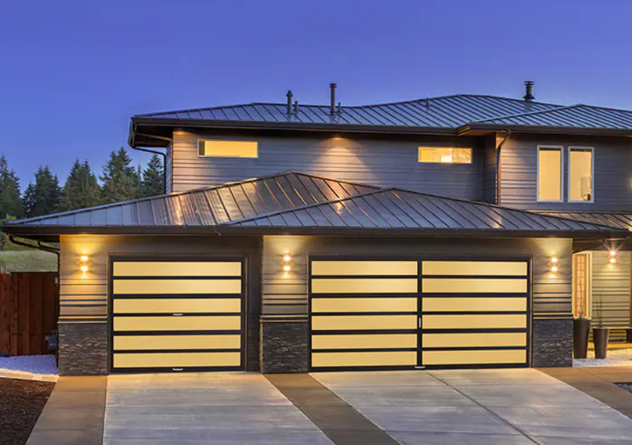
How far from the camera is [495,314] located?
46.5ft

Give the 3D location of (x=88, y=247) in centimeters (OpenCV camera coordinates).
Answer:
(-406, 45, 1292)

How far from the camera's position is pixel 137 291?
13242mm

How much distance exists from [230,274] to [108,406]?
3.81 meters

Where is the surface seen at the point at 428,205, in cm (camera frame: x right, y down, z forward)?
(226, -33, 1445)

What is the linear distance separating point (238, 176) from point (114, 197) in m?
61.5

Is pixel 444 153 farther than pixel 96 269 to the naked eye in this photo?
Yes

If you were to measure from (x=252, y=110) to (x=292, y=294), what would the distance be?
641cm

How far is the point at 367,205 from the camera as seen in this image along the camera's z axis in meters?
14.2

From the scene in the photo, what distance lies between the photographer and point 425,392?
456 inches

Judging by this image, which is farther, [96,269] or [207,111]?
[207,111]

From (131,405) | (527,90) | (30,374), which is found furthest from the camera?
(527,90)

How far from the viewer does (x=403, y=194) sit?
15.1 metres

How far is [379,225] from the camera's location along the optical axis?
42.7 ft

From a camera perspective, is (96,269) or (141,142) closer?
(96,269)

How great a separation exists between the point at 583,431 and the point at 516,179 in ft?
27.8

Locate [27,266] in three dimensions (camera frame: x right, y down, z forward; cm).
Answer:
(-2021, 310, 5078)

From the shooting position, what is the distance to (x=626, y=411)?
34.5 feet

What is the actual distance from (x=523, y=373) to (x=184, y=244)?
6.78m

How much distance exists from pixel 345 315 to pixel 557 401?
4.20 meters

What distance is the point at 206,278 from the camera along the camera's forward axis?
13.4 meters

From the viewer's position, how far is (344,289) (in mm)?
13641

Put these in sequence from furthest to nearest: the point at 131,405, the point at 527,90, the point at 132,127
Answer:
the point at 527,90 → the point at 132,127 → the point at 131,405
